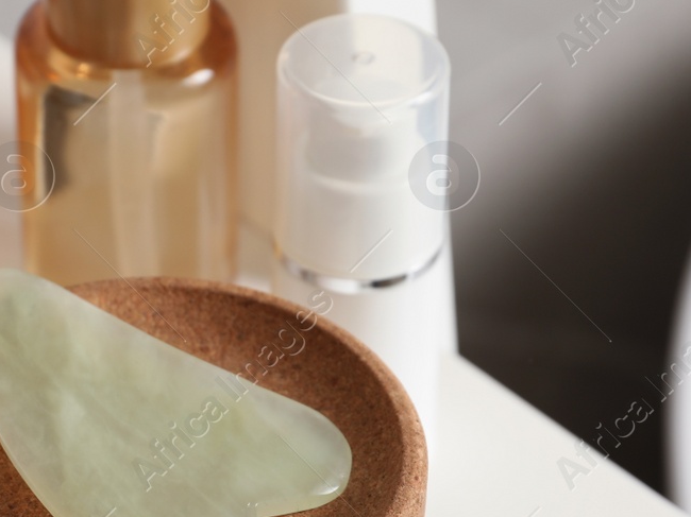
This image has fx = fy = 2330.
(1) How far is the jade gua sha tool located at column 144, row 436 from me, looking through this camera? Roughly is fine.
Solution: 429 millimeters
(2) How far is the jade gua sha tool located at column 144, row 436 to the clear plastic cap located at column 359, row 149? Roughly is fine.
Solution: 81 millimeters
(3) Please determine whether pixel column 128, row 199 is closer to the camera than pixel column 110, row 452.
Solution: no
(4) Is pixel column 3, row 208 located more distant from the camera compared to the clear plastic cap?
Solution: yes
(5) Pixel column 550, row 507 — depth? Roughly is fine.
Solution: 500 millimeters
(6) What's the 3D distance pixel column 550, row 507 to pixel column 128, row 199? Roughly is fine.
Solution: 119 millimeters
